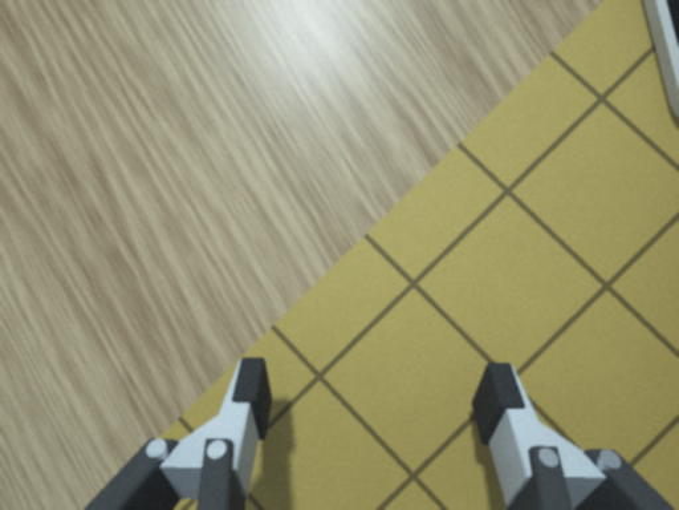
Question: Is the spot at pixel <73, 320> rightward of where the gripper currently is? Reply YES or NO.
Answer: NO

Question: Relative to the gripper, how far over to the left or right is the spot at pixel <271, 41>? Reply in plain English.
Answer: 1.6 in left to line up with the spot at pixel <271, 41>.

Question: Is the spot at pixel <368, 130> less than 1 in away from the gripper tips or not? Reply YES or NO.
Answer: NO

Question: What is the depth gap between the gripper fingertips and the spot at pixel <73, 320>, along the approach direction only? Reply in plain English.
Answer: 1.0 in forward.

